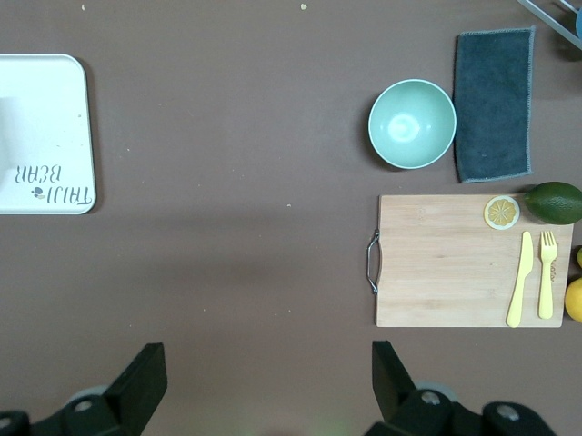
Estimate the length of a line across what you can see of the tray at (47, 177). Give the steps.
Physical span: about 26.7 cm
Opposite edges: (47, 54), (47, 213)
Span in pixels = 213 - 54 = 159 px
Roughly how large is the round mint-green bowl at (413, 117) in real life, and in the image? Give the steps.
Physical span: about 13.2 cm
Opposite edges: (380, 155), (444, 92)
Span in pixels = sqrt((444 - 380)^2 + (155 - 92)^2) = 90 px
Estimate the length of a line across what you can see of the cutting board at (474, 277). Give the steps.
Physical span: about 23.5 cm
Opposite edges: (474, 195), (474, 326)
Span in pixels = 326 - 195 = 131 px
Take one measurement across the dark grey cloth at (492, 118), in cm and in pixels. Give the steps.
Physical span: about 23.7 cm
Opposite edges: (491, 179), (494, 30)
Span in pixels = sqrt((494 - 491)^2 + (179 - 30)^2) = 149 px
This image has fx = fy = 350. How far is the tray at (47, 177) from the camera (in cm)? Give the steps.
Distance from the camera = focal length * physical span / span in pixels = 350 * 26.7 / 159 = 58.8 cm
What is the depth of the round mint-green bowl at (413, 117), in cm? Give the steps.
Distance from the camera = focal length * physical span / span in pixels = 350 * 13.2 / 90 = 51.3 cm
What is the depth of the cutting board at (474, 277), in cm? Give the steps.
Distance from the camera = focal length * physical span / span in pixels = 350 * 23.5 / 131 = 62.8 cm
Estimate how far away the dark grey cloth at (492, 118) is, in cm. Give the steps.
Distance from the camera = focal length * physical span / span in pixels = 350 * 23.7 / 149 = 55.7 cm
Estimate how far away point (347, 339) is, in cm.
64.4
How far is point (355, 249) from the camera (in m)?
0.618
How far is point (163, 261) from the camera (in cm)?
63.0
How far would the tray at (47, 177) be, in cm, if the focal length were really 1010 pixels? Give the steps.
Distance from the camera = focal length * physical span / span in pixels = 1010 * 26.7 / 159 = 169.6 cm
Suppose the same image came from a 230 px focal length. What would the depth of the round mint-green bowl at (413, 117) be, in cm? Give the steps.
Distance from the camera = focal length * physical span / span in pixels = 230 * 13.2 / 90 = 33.7 cm
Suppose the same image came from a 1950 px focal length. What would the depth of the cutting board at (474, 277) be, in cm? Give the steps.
Distance from the camera = focal length * physical span / span in pixels = 1950 * 23.5 / 131 = 349.8 cm
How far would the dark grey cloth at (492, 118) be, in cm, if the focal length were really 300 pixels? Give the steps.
Distance from the camera = focal length * physical span / span in pixels = 300 * 23.7 / 149 = 47.7 cm
